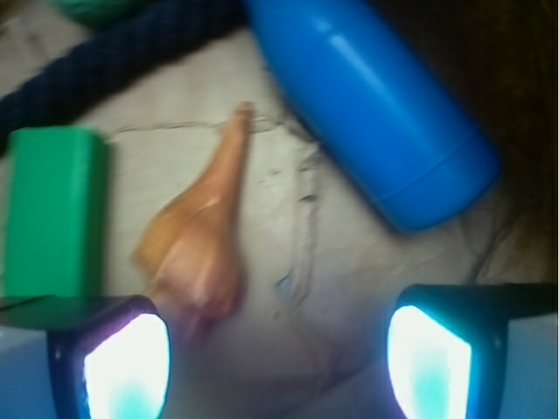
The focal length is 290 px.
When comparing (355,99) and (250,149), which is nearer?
(355,99)

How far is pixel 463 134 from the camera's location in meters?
0.078

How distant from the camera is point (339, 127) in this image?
8.6 centimetres

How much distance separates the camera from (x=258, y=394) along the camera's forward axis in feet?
0.320

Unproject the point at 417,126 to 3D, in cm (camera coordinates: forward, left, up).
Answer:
(7.7, -4.2, 2.4)

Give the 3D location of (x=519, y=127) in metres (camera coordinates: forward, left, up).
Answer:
(0.103, -0.099, 0.034)

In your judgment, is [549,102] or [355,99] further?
[549,102]

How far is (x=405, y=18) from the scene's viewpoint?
0.109 m

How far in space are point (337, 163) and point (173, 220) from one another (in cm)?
6.0

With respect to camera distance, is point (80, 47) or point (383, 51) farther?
point (80, 47)

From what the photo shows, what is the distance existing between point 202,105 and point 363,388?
0.118 m

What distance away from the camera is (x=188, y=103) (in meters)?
0.110

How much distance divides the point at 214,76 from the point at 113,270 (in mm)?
83

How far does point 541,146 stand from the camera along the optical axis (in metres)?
0.102

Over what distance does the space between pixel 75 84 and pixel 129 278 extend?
2.98 inches

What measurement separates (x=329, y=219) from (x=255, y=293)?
0.121ft

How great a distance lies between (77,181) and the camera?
0.094m

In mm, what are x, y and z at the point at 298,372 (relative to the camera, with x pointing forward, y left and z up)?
(98, -11, -55)

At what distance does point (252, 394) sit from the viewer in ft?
0.321

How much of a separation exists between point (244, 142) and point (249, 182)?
15mm

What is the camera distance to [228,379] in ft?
0.323
